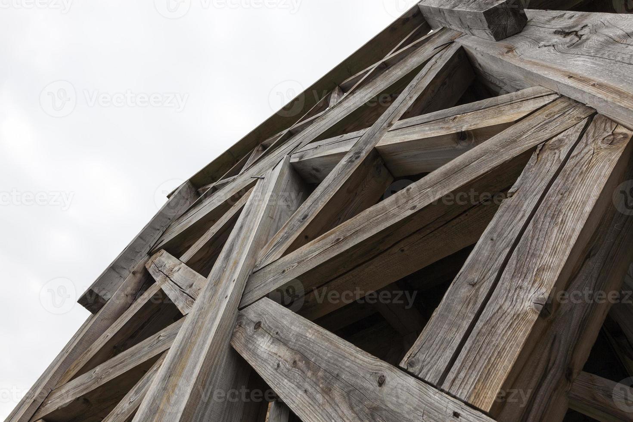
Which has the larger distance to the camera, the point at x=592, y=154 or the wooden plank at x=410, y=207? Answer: The more distant is the wooden plank at x=410, y=207.
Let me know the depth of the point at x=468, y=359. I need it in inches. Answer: Depth: 64.5in.
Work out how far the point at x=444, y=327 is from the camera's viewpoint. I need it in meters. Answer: It's roughly 1.744m from the lens.
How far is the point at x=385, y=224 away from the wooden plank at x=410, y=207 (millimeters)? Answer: 124mm or so.
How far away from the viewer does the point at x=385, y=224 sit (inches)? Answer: Approximately 89.9in.
